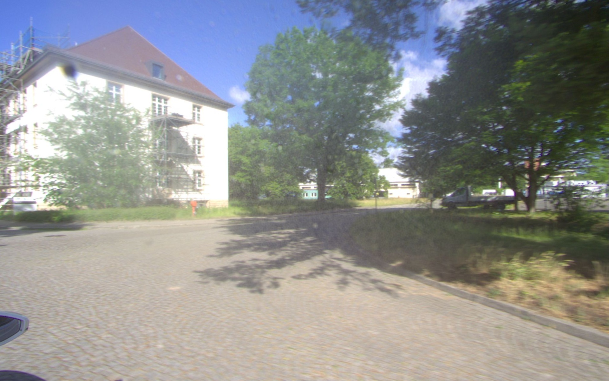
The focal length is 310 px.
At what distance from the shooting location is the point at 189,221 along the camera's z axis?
18676 mm

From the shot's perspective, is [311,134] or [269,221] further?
[311,134]

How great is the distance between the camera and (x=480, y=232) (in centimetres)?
1060

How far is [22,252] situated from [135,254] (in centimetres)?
313

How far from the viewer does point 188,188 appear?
1317 inches

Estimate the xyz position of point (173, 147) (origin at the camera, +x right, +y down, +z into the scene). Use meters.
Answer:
(-13.49, -4.78, 32.00)

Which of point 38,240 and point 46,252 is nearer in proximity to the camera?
point 46,252

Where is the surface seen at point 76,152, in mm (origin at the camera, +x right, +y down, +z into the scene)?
(-15399, -2852, 20967)

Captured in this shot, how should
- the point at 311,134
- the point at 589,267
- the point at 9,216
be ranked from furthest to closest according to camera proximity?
the point at 311,134
the point at 9,216
the point at 589,267

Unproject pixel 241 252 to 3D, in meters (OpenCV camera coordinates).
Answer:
(-1.73, 1.47, 8.48)

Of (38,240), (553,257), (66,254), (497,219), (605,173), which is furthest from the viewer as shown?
(605,173)

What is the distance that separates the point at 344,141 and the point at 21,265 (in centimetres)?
2922

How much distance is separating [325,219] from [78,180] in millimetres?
16286

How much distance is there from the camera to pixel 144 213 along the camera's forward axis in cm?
1893

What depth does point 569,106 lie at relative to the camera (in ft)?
14.7

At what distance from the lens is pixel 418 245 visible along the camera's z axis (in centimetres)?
828

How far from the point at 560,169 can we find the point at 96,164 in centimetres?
2942

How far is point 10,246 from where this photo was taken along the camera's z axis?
358 inches

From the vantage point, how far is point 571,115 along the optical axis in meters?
4.86

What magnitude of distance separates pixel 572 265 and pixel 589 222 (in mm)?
9500

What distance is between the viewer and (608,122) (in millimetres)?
4052

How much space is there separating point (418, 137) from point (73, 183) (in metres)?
23.8

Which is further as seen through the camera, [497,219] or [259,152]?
[259,152]
